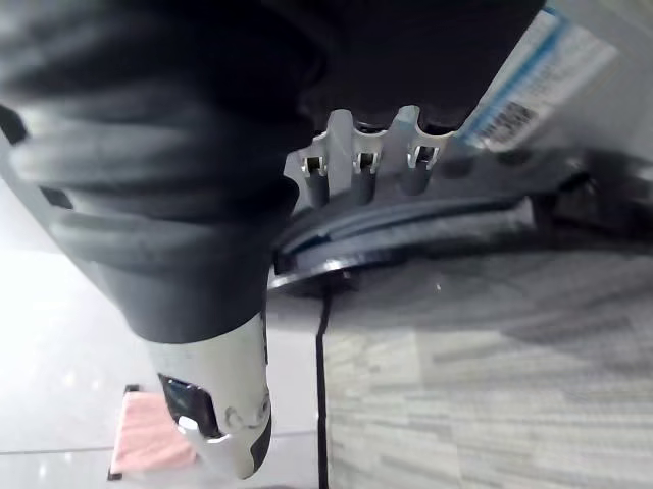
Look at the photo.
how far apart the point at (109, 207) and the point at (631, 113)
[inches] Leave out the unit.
8.5

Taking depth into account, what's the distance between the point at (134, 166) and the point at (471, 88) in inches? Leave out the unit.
3.0

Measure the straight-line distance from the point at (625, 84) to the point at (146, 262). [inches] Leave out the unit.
8.0

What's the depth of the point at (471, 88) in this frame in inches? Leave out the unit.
2.9

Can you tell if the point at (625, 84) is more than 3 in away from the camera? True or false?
True

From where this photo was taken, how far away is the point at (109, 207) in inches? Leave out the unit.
2.2

